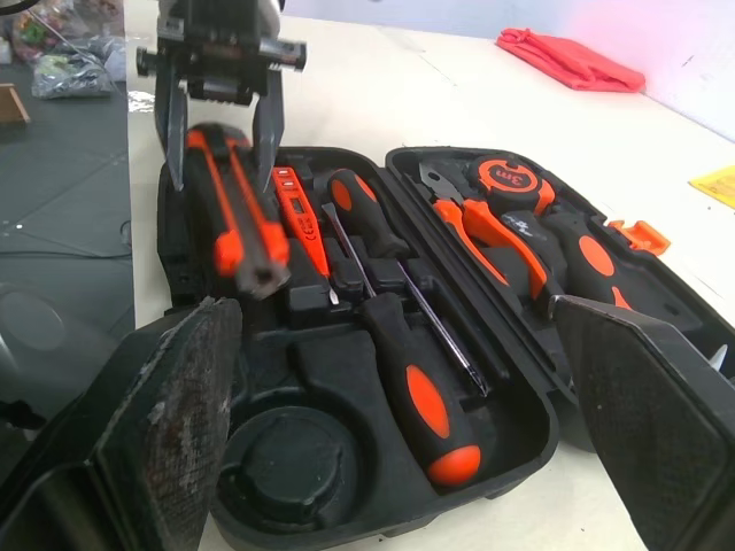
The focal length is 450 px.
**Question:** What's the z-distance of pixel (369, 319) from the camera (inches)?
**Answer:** ~8.8 inches

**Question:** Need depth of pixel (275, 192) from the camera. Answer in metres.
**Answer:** ~0.291 metres

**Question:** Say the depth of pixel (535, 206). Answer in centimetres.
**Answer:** ~33.7 centimetres

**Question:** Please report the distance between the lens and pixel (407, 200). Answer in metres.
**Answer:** ~0.304 metres

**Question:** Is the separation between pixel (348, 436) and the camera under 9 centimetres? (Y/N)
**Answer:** N

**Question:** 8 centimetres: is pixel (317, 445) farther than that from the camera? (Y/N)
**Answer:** Y

